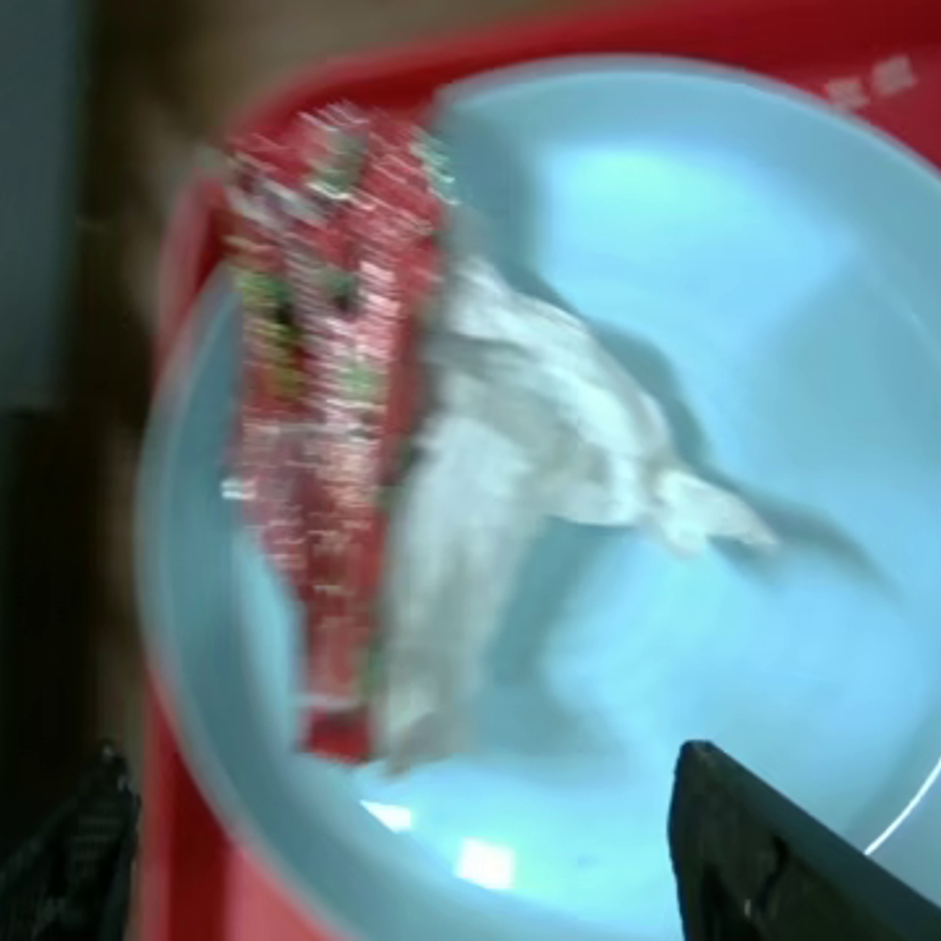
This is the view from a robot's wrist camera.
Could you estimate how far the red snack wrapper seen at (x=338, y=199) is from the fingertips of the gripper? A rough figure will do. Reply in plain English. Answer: Distance from the fingertips to the red snack wrapper: 13 centimetres.
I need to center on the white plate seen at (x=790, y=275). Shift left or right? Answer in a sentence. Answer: Horizontally, the white plate seen at (x=790, y=275) is offset from the gripper to the right.
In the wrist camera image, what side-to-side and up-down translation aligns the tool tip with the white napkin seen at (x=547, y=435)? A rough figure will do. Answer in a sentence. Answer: In the wrist camera view, aligning the jaws with the white napkin takes a move of 3 centimetres to the right and 1 centimetre up.
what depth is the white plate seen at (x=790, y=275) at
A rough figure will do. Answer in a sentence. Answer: The image puts the white plate seen at (x=790, y=275) at a depth of 16 centimetres.
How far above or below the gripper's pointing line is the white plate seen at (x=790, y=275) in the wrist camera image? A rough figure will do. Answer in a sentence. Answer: The vertical component of the white plate seen at (x=790, y=275)'s offset from the gripper axis, in the wrist image, is 4 centimetres up.
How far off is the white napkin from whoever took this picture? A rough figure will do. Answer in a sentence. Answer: The white napkin lies at roughly 17 centimetres from the camera.
